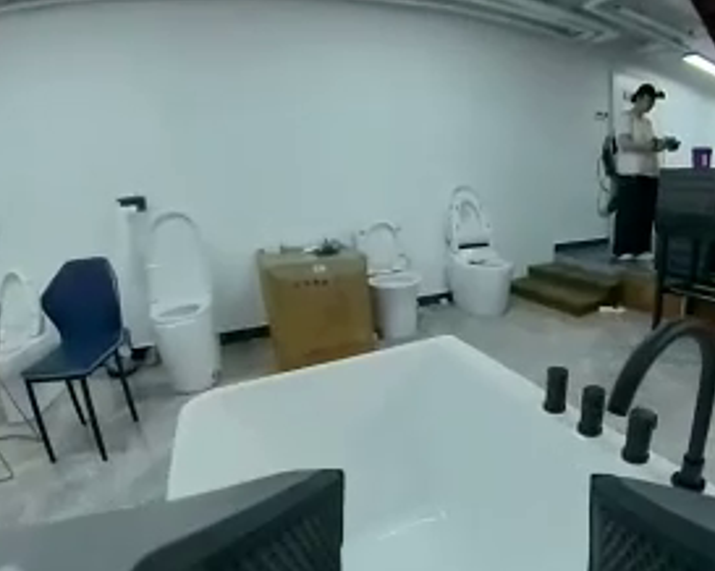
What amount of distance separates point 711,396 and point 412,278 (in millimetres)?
2505

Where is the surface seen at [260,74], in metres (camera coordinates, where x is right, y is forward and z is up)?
(-0.759, 2.771, 1.519)

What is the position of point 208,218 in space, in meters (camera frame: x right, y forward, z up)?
(-1.083, 2.882, 0.473)

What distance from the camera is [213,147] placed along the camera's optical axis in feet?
9.179

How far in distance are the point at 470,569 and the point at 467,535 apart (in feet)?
0.293

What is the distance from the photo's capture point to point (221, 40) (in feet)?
8.684

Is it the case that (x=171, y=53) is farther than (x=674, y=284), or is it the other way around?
(x=171, y=53)

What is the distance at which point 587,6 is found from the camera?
8.476 feet

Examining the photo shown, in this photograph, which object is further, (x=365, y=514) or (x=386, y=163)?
(x=386, y=163)

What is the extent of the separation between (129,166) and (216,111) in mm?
706

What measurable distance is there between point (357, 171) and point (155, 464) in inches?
93.23

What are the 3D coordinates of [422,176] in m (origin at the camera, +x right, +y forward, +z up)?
(0.524, 3.229, 0.918)

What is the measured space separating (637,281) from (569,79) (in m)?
2.305

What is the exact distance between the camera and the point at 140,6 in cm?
243.9

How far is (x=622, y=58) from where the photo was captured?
3523 mm

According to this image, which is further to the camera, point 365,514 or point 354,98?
point 354,98

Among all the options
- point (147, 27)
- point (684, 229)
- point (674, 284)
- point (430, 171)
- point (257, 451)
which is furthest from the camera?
point (430, 171)

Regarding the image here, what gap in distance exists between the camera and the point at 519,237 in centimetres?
359.8

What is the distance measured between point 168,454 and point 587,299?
9.629ft

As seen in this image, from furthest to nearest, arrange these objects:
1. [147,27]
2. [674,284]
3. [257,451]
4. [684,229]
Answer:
[147,27] > [674,284] > [684,229] > [257,451]

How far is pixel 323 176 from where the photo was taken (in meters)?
3.031

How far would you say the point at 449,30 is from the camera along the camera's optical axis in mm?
3035

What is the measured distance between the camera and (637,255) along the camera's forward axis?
124.26 inches
